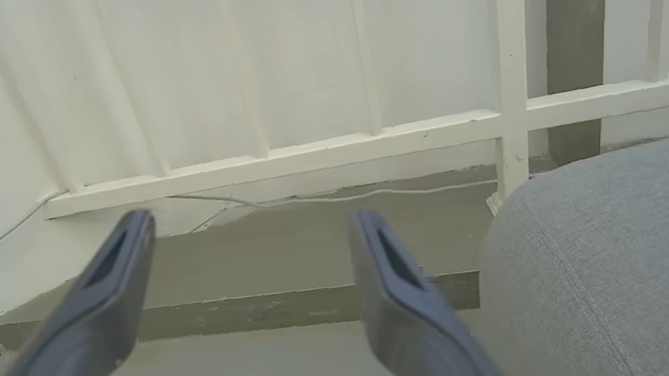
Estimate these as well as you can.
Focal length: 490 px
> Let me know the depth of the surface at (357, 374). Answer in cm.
70.8
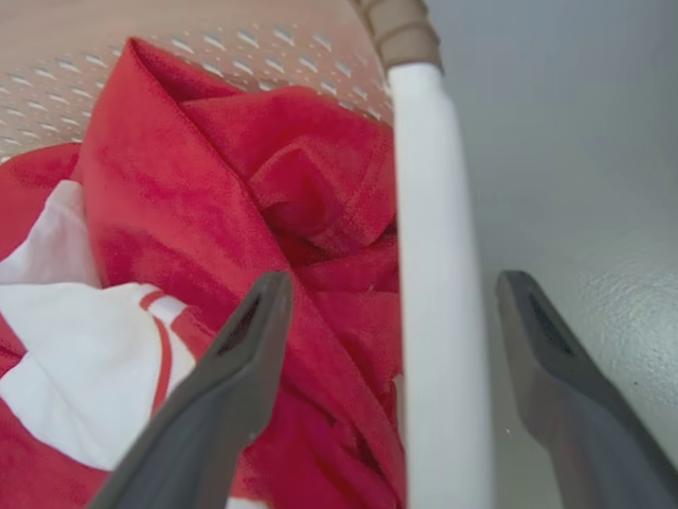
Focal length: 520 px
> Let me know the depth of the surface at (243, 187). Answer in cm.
15.8
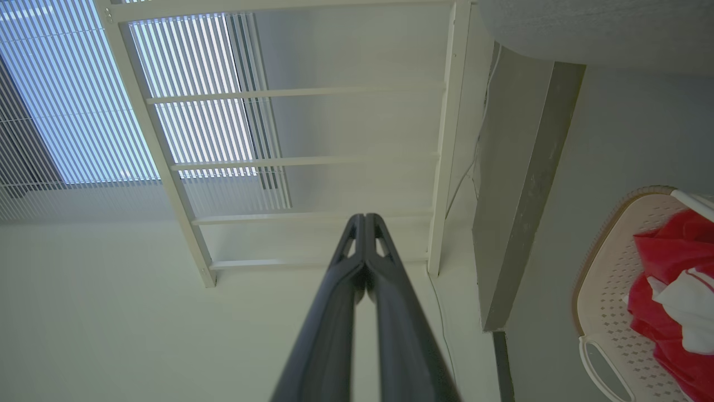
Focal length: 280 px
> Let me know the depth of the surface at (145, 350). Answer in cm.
94.4
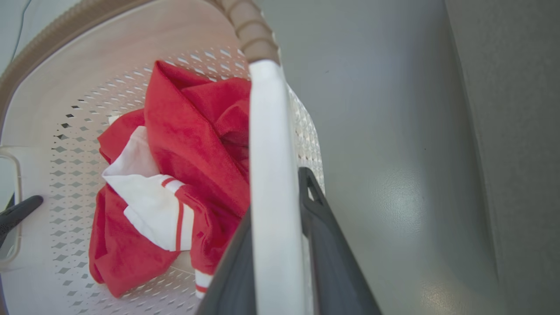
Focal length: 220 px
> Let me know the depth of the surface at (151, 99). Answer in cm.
15.6
